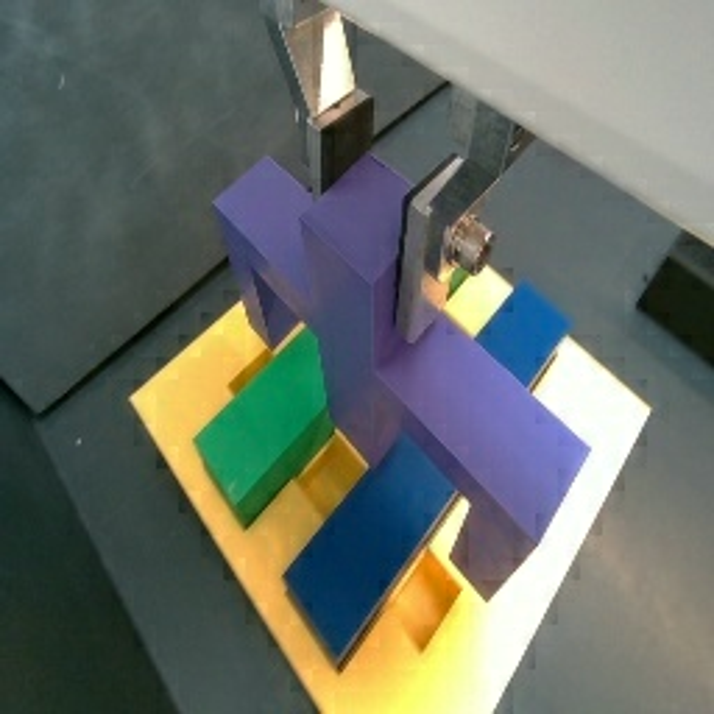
Camera-to-yellow board @ (601, 461) range? Answer in a sentence.
It's about 25.6cm away.

Let me check the distance from the yellow board @ (601, 461) to the surface at (648, 260). Tell me briefly.
Around 22.7cm, point to point.

Compute the norm of the vector from the surface at (230, 280) to the surface at (46, 495). Tell me briefly.
Just about 18.1cm.

Which is further into the scene, the surface at (528, 230) or the surface at (18, 380)? Answer in a sentence.
The more distant is the surface at (528, 230).

How far is it from the surface at (18, 380) over to the surface at (447, 347)? Tell me briefly.
Best guess: 30.5cm.

